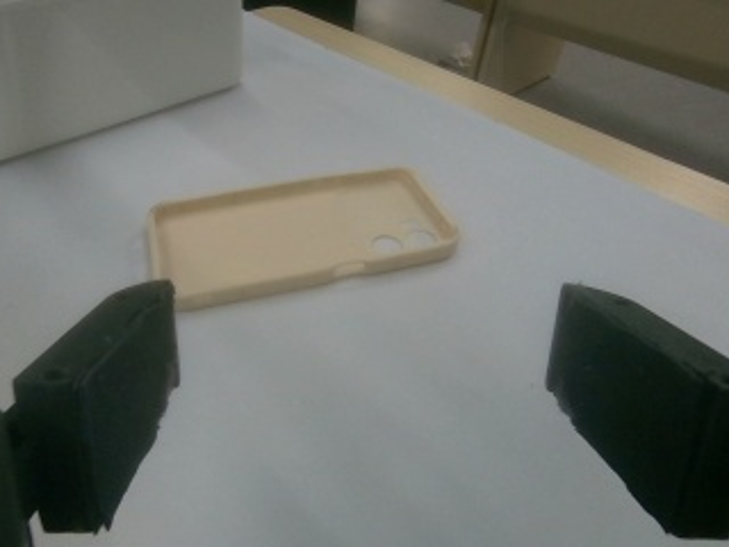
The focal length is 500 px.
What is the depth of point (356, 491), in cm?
18.5
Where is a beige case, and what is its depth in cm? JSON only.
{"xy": [304, 233], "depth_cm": 28.7}
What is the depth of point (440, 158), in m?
0.35
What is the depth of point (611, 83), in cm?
209.1
